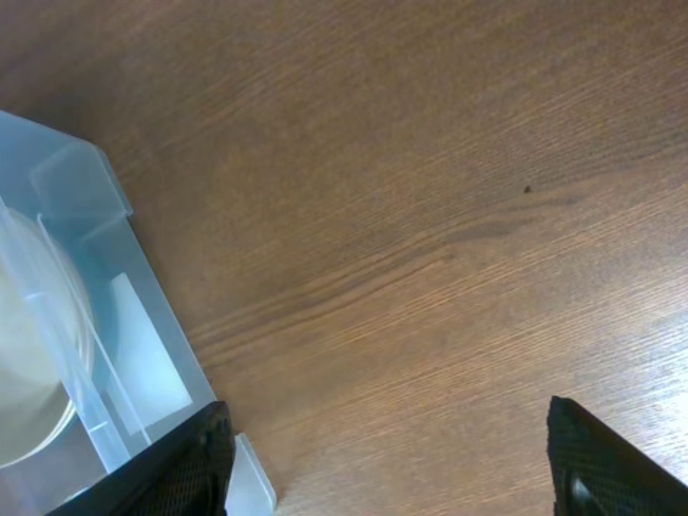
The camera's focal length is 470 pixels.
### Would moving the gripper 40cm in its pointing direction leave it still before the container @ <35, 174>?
Nope.

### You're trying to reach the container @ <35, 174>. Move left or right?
Left, no doubt.

